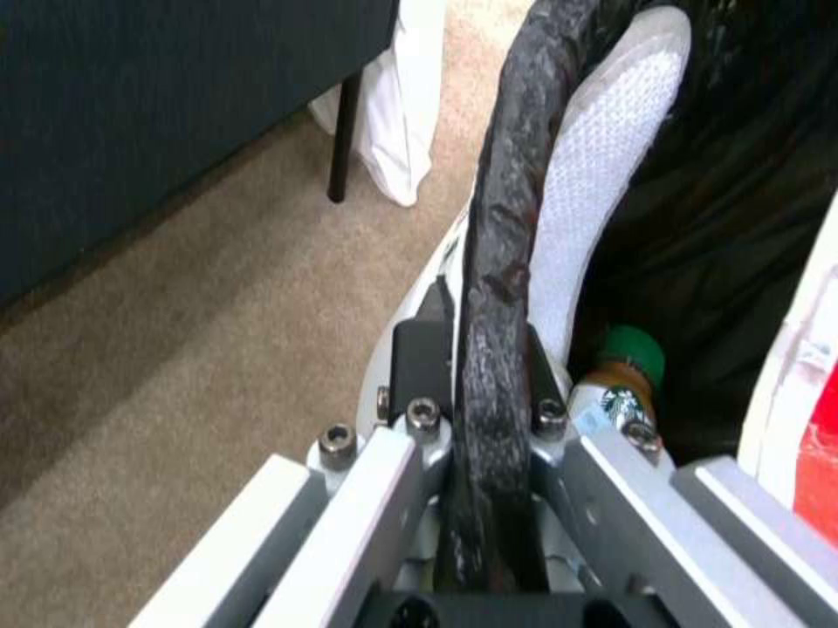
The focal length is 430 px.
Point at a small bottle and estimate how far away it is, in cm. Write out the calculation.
Pixel: (627, 376)
Opposite edges: (589, 374), (660, 383)
Size in the image = sqrt((660 - 589)^2 + (383 - 374)^2) = 72 px
Actual size: about 4.2 cm
Distance = focal length * actual size / size in the image = 430 * 4.2 / 72 = 25.1 cm
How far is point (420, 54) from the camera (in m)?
0.532
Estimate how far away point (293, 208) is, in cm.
60.5
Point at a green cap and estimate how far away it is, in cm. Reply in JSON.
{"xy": [629, 345], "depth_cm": 25.8}
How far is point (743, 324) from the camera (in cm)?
23.1
